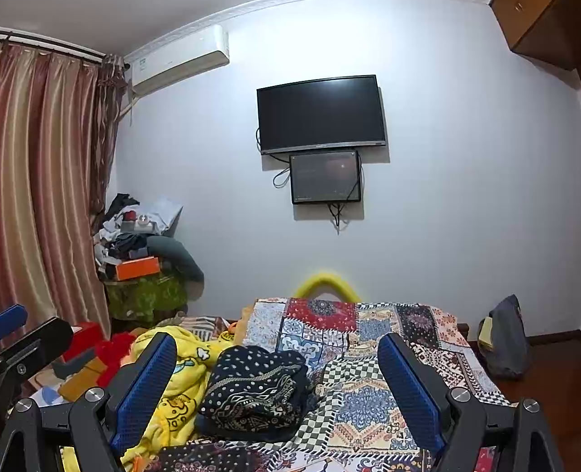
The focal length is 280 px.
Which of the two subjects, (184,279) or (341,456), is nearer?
(341,456)

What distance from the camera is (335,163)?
1.485 m

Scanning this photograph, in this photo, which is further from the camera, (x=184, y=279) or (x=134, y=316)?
(x=184, y=279)

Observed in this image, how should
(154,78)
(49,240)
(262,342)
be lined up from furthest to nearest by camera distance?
1. (154,78)
2. (49,240)
3. (262,342)

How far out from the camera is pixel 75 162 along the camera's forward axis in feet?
4.909

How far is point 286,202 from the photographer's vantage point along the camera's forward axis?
65.52 inches

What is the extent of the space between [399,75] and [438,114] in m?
0.327

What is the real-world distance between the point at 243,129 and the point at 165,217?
2.591ft

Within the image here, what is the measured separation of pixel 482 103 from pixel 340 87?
0.901 meters

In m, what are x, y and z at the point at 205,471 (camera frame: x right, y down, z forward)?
(-0.143, 0.406, 0.338)

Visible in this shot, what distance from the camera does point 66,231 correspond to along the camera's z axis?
54.83 inches

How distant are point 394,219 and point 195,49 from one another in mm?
1730

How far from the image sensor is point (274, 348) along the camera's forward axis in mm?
747

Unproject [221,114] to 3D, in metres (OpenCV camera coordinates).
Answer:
(-0.444, -0.820, 1.702)

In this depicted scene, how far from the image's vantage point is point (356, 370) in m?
0.630

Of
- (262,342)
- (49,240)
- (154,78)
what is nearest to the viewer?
(262,342)

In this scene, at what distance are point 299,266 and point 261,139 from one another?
800mm

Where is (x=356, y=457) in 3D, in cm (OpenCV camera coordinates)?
(11.8, 36.0, 34.3)

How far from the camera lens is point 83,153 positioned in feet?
5.224

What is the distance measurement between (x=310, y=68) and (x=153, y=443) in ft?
6.204

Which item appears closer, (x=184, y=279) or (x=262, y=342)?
(x=262, y=342)

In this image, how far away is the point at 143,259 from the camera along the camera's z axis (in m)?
1.469

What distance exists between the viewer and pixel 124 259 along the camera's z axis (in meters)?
1.484
